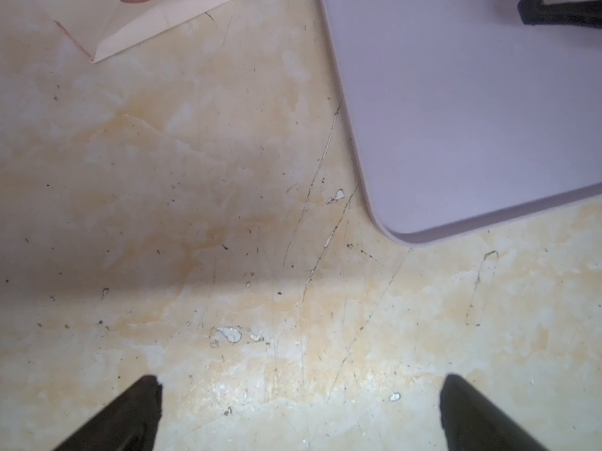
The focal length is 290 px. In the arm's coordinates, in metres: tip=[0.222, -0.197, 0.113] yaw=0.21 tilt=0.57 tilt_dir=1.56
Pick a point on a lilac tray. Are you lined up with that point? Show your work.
Lilac tray: pixel (506, 120)
Where the gripper would land: (276, 321)
Error right in the image ~ 0.179 m
Error up in the image ~ 0.140 m
Image right, in the arm's axes = (cos(yaw), sin(yaw)) = (cos(0.21), sin(0.21)) = (0.978, 0.208)
Image up, in the arm's axes = (-sin(yaw), cos(yaw)) = (-0.208, 0.978)
Move = error right * image right + error up * image up = 0.179 * (0.978, 0.208) + 0.140 * (-0.208, 0.978) = (0.146, 0.174) m
New position = tip + move = (0.222, -0.197) + (0.146, 0.174) = (0.368, -0.023) m
Distance to move = sqrt(0.146**2 + 0.174**2) = 0.227 m
Lined up (within 0.02 m)? 0.227 >= 0.02, so no
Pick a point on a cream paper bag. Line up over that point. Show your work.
Cream paper bag: pixel (106, 23)
Where the gripper would land: (276, 321)
Error right in the image ~ -0.103 m
Error up in the image ~ 0.170 m
Image right, in the arm's axes = (cos(yaw), sin(yaw)) = (cos(0.21), sin(0.21)) = (0.978, 0.208)
Image up, in the arm's axes = (-sin(yaw), cos(yaw)) = (-0.208, 0.978)
Move = error right * image right + error up * image up = -0.103 * (0.978, 0.208) + 0.170 * (-0.208, 0.978) = (-0.136, 0.145) m
New position = tip + move = (0.222, -0.197) + (-0.136, 0.145) = (0.086, -0.052) m
Distance to move = sqrt((-0.136)**2 + 0.145**2) = 0.199 m
Lined up before the move (within 0.02 m)? 0.199 >= 0.02, so no
